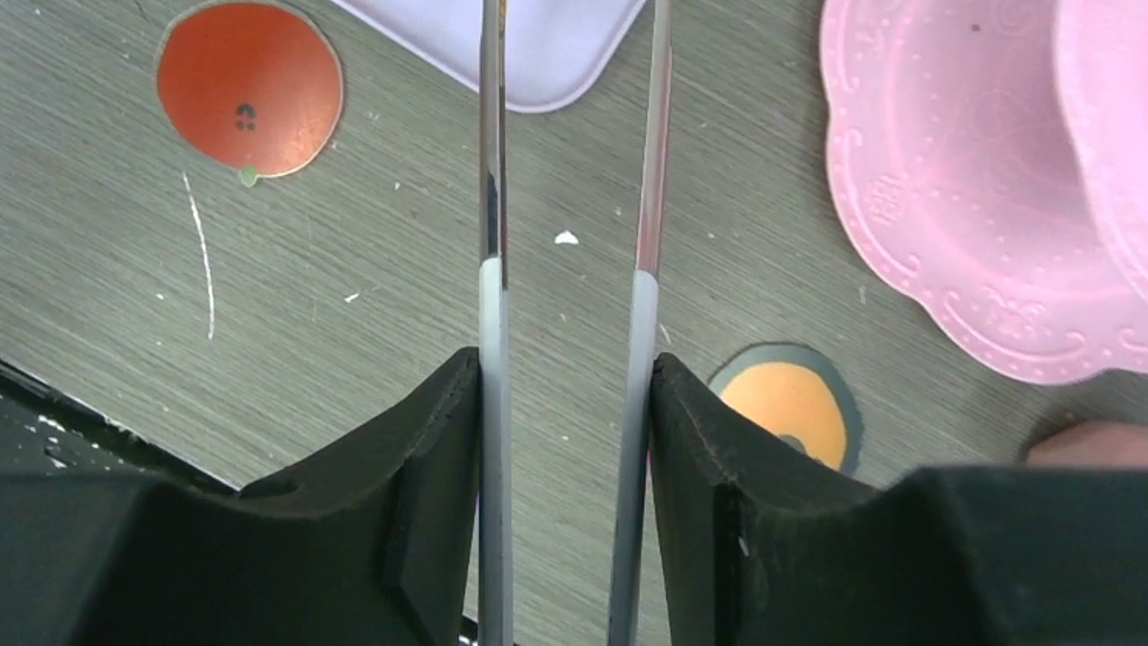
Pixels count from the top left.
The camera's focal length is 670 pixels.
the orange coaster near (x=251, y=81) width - 0.09 metres
